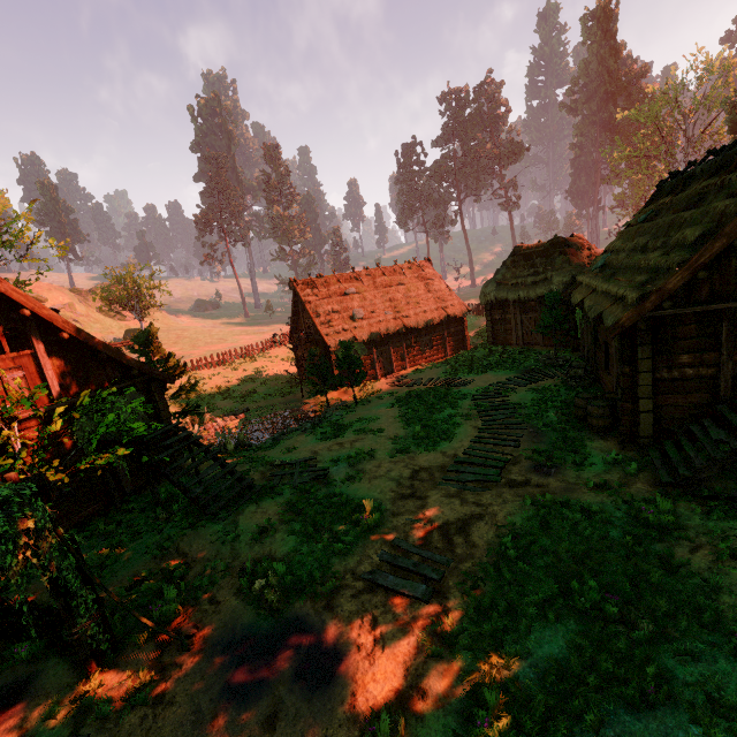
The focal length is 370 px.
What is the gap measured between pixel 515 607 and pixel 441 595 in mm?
1222

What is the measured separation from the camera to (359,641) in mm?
5969

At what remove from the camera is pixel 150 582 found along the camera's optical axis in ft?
27.0

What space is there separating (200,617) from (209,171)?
79.5 metres

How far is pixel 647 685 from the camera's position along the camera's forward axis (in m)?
4.62

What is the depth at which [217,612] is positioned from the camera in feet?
23.5

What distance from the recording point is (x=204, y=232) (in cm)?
7119

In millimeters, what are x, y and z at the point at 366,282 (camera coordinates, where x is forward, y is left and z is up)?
(28625, 134, 6664)

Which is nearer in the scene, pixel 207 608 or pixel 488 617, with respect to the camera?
pixel 488 617

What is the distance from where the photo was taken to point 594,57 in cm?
6506

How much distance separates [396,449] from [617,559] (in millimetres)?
7148

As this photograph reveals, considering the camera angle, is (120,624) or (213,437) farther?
(213,437)

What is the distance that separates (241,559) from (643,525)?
8502mm

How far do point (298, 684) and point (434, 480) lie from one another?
5902 mm

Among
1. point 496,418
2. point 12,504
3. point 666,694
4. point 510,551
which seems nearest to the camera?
point 666,694

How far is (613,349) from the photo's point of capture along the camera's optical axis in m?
12.0

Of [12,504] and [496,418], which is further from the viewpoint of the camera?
[496,418]

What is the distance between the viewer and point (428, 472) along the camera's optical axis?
35.9 feet

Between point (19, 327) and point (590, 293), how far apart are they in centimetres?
1963

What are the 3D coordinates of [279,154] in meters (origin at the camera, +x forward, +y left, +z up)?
(72.25, 17.50, 41.88)

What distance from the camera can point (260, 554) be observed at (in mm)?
8531

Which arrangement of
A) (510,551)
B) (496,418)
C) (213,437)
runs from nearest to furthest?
1. (510,551)
2. (496,418)
3. (213,437)

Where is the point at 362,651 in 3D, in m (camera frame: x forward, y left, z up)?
(5.81, 0.10, -4.46)
